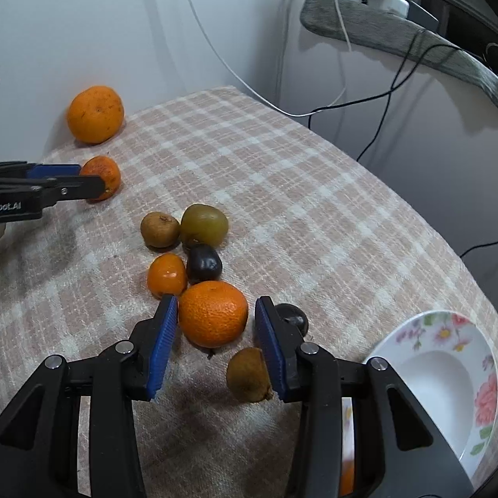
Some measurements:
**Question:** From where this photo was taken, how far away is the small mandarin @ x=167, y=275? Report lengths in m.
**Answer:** 0.138 meters

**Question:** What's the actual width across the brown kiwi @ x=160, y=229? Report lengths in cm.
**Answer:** 2.7 centimeters

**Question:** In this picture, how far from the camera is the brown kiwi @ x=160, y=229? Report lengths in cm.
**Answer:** 15.8 centimeters

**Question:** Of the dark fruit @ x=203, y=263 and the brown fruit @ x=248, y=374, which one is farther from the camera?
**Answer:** The dark fruit

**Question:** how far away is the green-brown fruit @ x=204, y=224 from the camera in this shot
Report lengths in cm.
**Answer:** 15.1 centimeters

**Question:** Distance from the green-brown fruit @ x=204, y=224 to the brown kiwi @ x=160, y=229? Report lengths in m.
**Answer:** 0.031 meters

